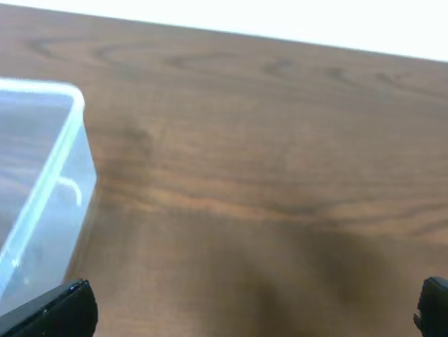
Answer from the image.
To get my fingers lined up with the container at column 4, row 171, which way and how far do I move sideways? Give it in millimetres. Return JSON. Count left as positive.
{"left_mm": 241}

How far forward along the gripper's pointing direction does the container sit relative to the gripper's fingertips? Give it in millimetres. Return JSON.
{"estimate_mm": 233}

